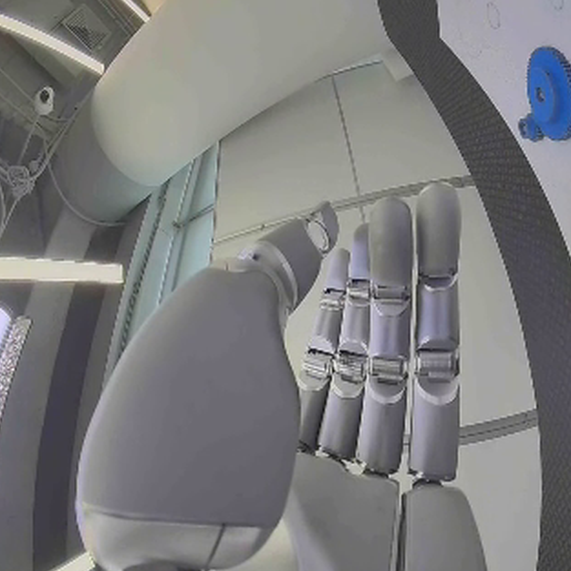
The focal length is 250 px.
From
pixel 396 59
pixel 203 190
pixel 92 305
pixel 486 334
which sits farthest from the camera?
pixel 203 190

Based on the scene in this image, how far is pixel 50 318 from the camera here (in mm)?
1333

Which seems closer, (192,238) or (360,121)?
(360,121)

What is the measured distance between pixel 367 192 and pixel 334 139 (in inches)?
16.15

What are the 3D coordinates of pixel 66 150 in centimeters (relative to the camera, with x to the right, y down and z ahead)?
(-172.4, -91.5, 140.0)

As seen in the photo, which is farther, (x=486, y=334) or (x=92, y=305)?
(x=92, y=305)

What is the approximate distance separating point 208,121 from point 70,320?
1584mm

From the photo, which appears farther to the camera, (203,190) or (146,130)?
(203,190)

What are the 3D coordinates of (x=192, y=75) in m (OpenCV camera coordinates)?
(-0.491, -0.935, 1.127)

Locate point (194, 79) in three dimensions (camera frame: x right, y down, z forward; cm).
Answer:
(-48.5, -92.5, 114.4)

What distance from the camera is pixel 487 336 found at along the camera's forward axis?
0.78m

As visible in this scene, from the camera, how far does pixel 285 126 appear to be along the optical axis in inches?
64.61

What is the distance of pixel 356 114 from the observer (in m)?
1.40

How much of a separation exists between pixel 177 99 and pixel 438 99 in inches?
53.72

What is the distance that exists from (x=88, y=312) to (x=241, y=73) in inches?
69.93

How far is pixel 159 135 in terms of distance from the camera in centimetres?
137.8

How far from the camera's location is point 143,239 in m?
1.84

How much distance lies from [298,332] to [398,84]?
1.44 m

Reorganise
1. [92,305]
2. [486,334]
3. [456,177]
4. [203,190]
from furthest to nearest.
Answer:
[203,190]
[92,305]
[456,177]
[486,334]

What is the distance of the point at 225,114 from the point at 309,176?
607 mm

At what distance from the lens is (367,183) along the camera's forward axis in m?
1.19

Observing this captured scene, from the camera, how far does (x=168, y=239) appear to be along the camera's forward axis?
201.8cm

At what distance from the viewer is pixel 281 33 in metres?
1.01
